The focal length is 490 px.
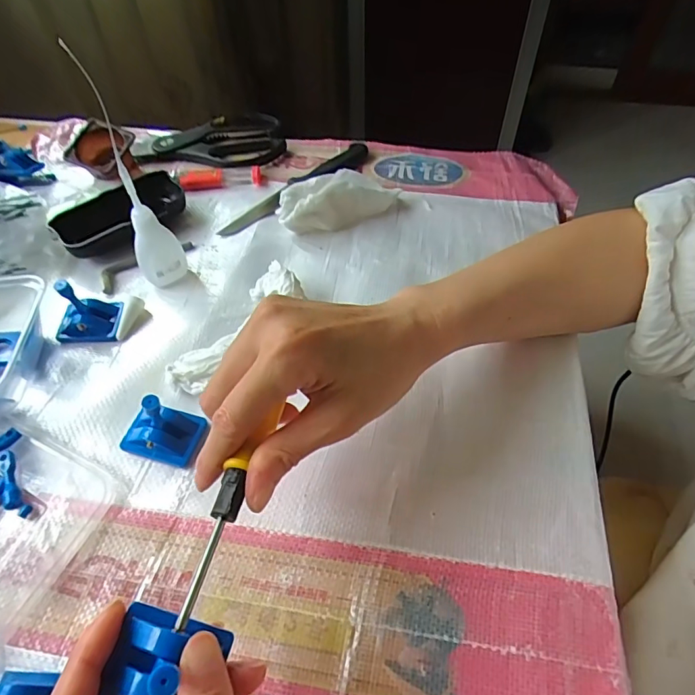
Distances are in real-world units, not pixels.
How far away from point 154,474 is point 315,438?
0.129 m

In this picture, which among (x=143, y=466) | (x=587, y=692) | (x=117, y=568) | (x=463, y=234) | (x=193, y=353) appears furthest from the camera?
(x=463, y=234)

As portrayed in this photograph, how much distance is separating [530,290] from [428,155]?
0.261 m

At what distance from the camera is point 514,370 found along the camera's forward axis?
32.6cm

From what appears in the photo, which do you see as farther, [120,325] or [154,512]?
[120,325]

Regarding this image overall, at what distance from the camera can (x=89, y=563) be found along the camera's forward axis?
0.872 feet

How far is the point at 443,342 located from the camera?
26.8 centimetres

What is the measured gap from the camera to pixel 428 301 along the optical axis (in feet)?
0.907

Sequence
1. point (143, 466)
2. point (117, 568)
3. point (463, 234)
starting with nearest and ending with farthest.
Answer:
1. point (117, 568)
2. point (143, 466)
3. point (463, 234)

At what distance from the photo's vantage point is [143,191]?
46.0 cm

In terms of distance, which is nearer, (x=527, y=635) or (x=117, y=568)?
(x=527, y=635)

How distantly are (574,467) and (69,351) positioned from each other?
0.353 metres

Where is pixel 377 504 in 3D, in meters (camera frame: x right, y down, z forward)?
(0.017, 0.090, 0.280)

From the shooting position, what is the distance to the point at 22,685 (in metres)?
0.222

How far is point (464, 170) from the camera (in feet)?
1.588

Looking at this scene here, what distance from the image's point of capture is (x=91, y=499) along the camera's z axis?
0.287m

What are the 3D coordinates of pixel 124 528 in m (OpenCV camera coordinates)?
(-0.126, 0.102, 0.275)

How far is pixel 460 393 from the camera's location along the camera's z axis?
32.2 cm

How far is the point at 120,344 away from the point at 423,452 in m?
0.232

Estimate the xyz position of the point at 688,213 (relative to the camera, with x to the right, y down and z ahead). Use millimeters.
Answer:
(222, -87, 318)

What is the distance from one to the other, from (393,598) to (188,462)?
0.143 m

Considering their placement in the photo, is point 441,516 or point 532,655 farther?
point 441,516

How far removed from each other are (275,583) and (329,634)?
0.123 feet
